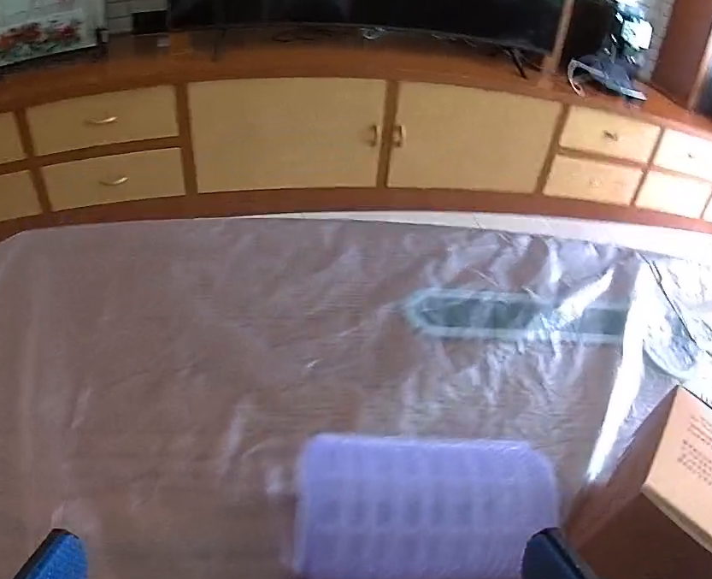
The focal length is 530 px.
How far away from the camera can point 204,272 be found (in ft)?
0.739

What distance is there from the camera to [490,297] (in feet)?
0.771

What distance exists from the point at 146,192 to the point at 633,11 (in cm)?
178.7

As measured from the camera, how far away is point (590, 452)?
0.178 meters

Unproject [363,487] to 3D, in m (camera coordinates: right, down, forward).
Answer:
(0.002, 0.049, 0.124)

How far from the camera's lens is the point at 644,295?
0.847 feet

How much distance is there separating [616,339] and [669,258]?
11.1cm

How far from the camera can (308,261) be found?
0.238 metres

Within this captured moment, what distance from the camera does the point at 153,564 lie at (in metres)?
0.128

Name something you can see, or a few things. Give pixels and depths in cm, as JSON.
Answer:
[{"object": "purple plastic roll", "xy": [424, 521], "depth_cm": 12.3}, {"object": "brown cardboard box", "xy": [702, 504], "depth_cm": 10.5}, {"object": "wooden TV cabinet", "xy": [291, 136], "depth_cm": 148.0}]

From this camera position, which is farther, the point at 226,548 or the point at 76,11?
the point at 76,11

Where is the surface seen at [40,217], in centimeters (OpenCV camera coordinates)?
(-96.7, -26.8, 142.7)

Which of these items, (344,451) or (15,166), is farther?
(15,166)

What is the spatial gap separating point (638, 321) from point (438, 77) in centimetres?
136.1

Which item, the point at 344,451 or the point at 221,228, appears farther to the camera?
the point at 221,228

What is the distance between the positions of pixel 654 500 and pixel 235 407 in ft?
0.442

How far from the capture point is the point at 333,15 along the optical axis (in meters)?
1.457

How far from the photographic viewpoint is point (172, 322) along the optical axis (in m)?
0.201
